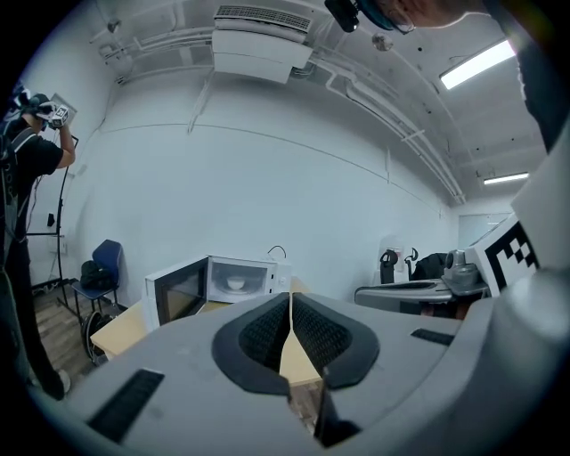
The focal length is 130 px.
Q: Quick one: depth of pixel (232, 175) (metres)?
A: Approximately 1.082 metres.
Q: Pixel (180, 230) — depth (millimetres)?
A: Approximately 955 millimetres.
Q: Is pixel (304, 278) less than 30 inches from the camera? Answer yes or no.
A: No.
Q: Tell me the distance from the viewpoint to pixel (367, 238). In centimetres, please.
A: Approximately 146.1 centimetres.
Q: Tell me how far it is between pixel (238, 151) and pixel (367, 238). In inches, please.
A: Approximately 65.6 inches.
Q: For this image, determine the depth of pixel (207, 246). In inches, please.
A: Approximately 40.0 inches.
